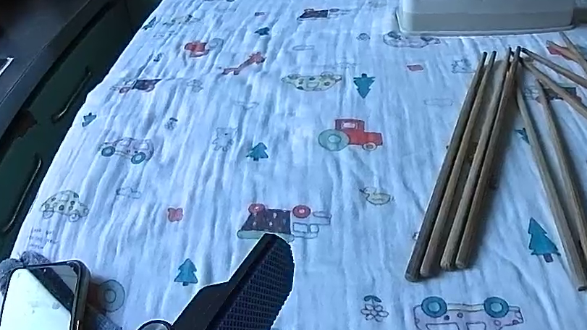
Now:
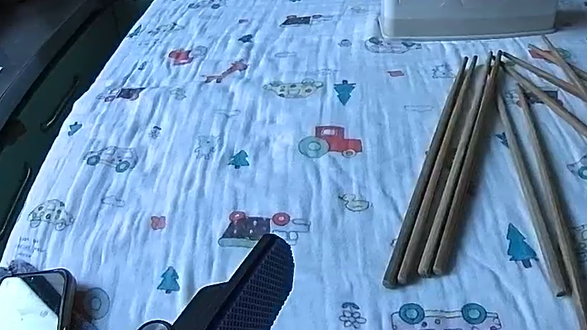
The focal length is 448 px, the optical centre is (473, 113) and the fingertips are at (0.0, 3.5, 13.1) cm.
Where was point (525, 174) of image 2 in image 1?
[545, 169]
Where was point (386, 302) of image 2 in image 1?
[408, 296]
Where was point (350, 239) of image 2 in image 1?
[372, 232]
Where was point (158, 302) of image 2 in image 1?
[175, 295]
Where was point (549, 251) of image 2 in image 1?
[569, 245]
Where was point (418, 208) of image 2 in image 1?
[440, 201]
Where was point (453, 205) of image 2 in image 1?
[475, 199]
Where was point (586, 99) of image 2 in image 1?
out of view
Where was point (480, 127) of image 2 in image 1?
[500, 122]
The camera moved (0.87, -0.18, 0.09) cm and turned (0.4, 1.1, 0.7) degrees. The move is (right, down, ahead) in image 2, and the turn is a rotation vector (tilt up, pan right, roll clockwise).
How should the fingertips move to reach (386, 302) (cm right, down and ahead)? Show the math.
In image 1: (408, 296)
Lens distortion: too large to triangulate
Estimated depth ≈ 21.8 cm
Right of the camera ≈ -4.6 cm
Down from the camera ≈ 10.0 cm
Offset = (right, down, depth) − fingertips = (-4.6, 10.0, 21.8) − (0.0, 3.5, 13.1) = (-4.6, 6.5, 8.7) cm
If I closed now, would that point be between the fingertips? no
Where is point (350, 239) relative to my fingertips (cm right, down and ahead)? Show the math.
In image 1: (372, 232)
Lens distortion: too large to triangulate
Estimated depth ≈ 24.9 cm
Right of the camera ≈ -7.2 cm
Down from the camera ≈ 7.4 cm
Offset = (right, down, depth) − fingertips = (-7.2, 7.4, 24.9) − (0.0, 3.5, 13.1) = (-7.2, 3.9, 11.8) cm
If I closed now, would that point be between the fingertips? no
